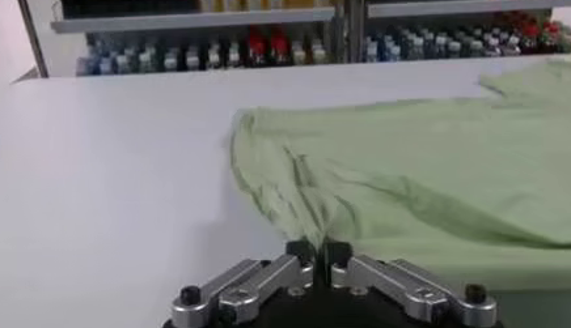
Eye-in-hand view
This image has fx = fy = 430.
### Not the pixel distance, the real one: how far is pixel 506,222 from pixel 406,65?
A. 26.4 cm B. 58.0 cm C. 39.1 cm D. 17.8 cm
C.

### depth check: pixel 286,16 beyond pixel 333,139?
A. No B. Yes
B.

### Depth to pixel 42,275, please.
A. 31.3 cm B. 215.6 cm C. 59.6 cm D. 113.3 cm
A.

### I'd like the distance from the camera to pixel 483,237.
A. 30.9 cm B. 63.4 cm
A.

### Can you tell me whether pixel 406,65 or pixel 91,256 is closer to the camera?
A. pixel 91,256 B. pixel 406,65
A.

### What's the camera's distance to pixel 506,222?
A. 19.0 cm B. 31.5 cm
B.

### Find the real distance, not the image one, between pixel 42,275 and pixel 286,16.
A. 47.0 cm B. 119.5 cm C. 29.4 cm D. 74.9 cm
B.

